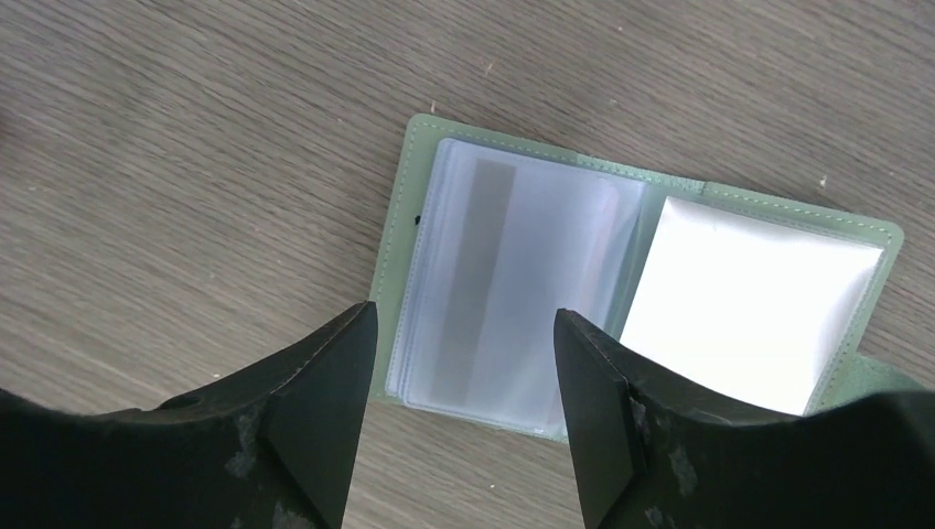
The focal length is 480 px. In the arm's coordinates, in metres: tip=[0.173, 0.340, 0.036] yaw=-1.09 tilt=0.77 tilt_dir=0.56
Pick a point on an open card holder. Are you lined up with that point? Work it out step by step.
Open card holder: pixel (507, 287)
Spot straight below the gripper: (464, 310)
Offset right in the image ≈ 0.015 m
Offset up in the image ≈ 0.009 m
Image right, in the arm's axes = (cos(yaw), sin(yaw)) = (cos(-1.09), sin(-1.09)) = (0.462, -0.887)
Image up, in the arm's axes = (-sin(yaw), cos(yaw)) = (0.887, 0.462)
Move = offset right · image right + offset up · image up = 0.015 · (0.462, -0.887) + 0.009 · (0.887, 0.462) = (0.015, -0.009) m
Target = tip + move = (0.173, 0.340) + (0.015, -0.009) = (0.188, 0.331) m
Length of the move = √(0.015² + (-0.009)²) = 0.017 m
Lined up (within 0.02 m)? 0.017 < 0.02, so yes
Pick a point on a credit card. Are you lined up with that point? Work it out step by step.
Credit card: pixel (480, 276)
Spot straight below the gripper: (464, 310)
Offset right in the image ≈ 0.006 m
Offset up in the image ≈ 0.013 m
Image right, in the arm's axes = (cos(yaw), sin(yaw)) = (cos(-1.09), sin(-1.09)) = (0.462, -0.887)
Image up, in the arm's axes = (-sin(yaw), cos(yaw)) = (0.887, 0.462)
Move = offset right · image right + offset up · image up = 0.006 · (0.462, -0.887) + 0.013 · (0.887, 0.462) = (0.014, 0.001) m
Target = tip + move = (0.173, 0.340) + (0.014, 0.001) = (0.187, 0.341) m
Length of the move = √(0.014² + 0.001²) = 0.014 m
Lined up (within 0.02 m)? 0.014 < 0.02, so yes
